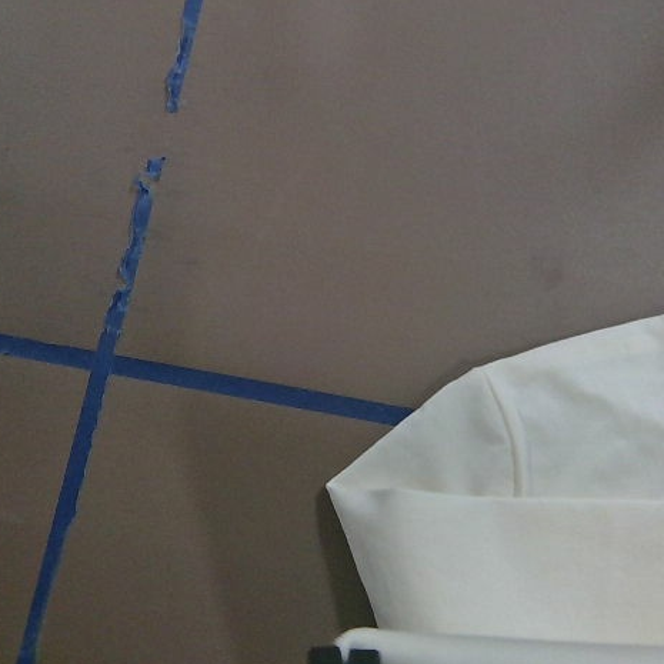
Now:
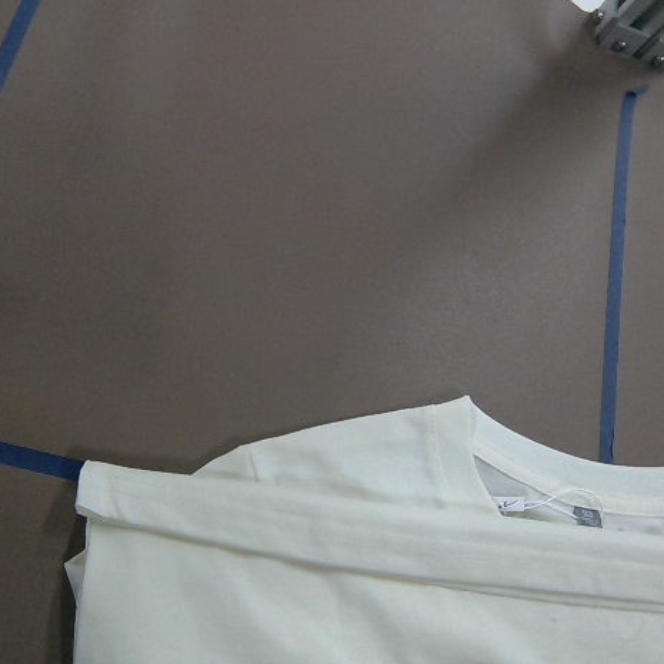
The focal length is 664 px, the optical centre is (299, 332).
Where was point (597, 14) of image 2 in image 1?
out of view
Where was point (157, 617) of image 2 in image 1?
[411, 539]
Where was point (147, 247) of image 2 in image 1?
[354, 176]
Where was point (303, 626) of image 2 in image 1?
[559, 546]
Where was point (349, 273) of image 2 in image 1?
[565, 181]
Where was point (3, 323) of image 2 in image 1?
[228, 264]
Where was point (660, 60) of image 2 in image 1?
out of view
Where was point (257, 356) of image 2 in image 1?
[478, 276]
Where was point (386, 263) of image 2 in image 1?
[604, 166]
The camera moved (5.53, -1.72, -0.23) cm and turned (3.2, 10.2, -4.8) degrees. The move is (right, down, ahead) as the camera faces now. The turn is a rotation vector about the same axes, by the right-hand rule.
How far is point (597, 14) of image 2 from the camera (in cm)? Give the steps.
In image 1: out of view, so can't triangulate
Depth ≈ 48.3 cm
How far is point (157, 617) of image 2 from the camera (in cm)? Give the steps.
In image 1: (411, 539)
Lens distortion: small
With the camera's turn undone = (411, 539) rotated by (-3.2, -10.2, 4.8) degrees = (274, 582)
Parallax in x = 274 - 157 = 117 px
Pixels from centre = 274 - 299 = -25 px
Depth = (focal length * move right - pixels from centre * move ahead) / parallax = (664 * 5.53 - (-25) * (-0.23)) / 117 = (3671.92 - 5.75) / 117 = 3666.17 / 117 = 31.3 cm
